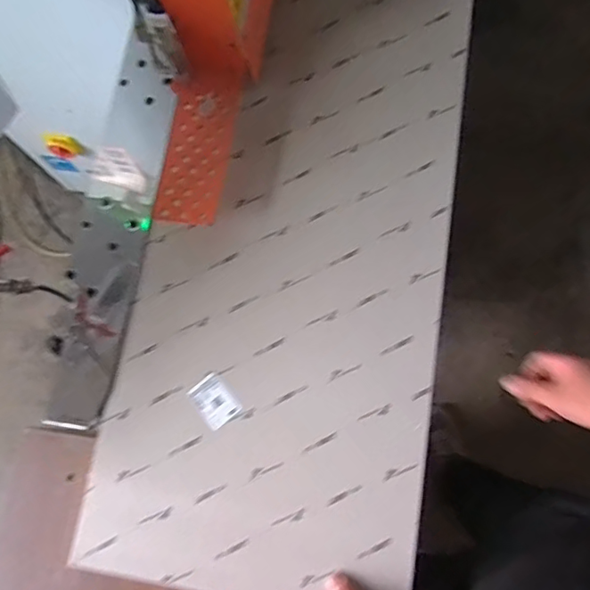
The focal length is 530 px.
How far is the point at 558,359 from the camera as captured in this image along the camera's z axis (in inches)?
25.58

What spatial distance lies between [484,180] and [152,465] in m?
1.38

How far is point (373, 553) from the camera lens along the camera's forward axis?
58.7cm

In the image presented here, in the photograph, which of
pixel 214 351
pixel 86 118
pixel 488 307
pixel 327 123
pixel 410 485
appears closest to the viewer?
pixel 410 485

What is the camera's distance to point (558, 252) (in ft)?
5.25

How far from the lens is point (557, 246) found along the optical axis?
1594mm

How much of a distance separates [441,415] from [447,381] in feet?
0.32

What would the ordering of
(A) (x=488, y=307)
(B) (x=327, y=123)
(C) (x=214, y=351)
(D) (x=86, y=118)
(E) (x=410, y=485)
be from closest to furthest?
(E) (x=410, y=485)
(C) (x=214, y=351)
(B) (x=327, y=123)
(D) (x=86, y=118)
(A) (x=488, y=307)

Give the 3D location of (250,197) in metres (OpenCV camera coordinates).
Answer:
(-0.060, -0.132, 0.725)

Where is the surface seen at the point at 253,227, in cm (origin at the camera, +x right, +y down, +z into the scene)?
(-5.5, -8.9, 71.2)

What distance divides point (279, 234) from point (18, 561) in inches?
20.65

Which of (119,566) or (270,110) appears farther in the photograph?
(270,110)

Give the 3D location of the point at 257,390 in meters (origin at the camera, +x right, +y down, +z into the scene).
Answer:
(-0.047, 0.119, 0.652)

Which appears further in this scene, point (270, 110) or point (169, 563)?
point (270, 110)

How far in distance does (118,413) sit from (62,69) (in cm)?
77.5

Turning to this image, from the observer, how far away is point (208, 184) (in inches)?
26.61

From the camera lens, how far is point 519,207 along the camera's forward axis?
5.302ft

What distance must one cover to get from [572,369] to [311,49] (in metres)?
0.57

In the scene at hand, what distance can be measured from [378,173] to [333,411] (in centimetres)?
31.9

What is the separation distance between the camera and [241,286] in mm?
692

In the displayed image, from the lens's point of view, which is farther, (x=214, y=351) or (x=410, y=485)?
(x=214, y=351)

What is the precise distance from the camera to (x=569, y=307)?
1.63 metres

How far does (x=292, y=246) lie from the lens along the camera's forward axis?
702mm
